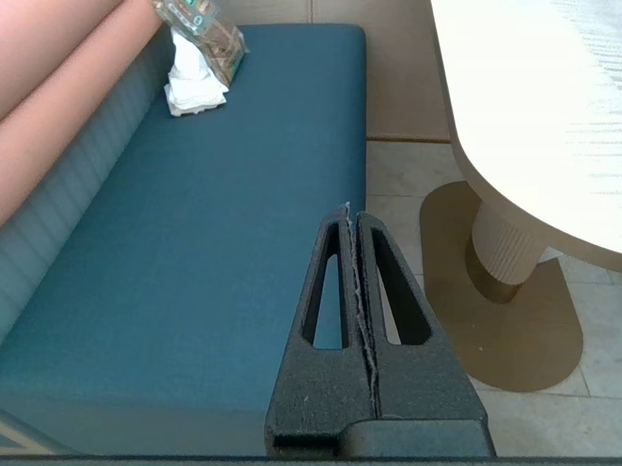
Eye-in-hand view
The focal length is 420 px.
130 centimetres — is the spot at pixel <74, 107> closer than that to the camera? yes
Say which is nearer to the lens: the spot at pixel <490, 303> or the spot at pixel <443, 218>. spot at pixel <490, 303>
Guess how far the spot at pixel <372, 189> is from the lens. I need it in cm. A rough figure will do. Just the number. 146
If you stretched a string from the spot at pixel <105, 265> straight to the spot at pixel <126, 178>, how long would it be (cm)? A rough figure will do. Just the number. 23
What's the camera depth reading for the spot at pixel <105, 265> (cm)? A rough figure will do. Just the number. 71
From where this photo was taken, how far away is the spot at pixel <126, 178> (cm)? A rough figure will do. Just the number. 86
The spot at pixel <311, 191> is how far from the camera (cm)? A rough figure will do. Just the number. 81
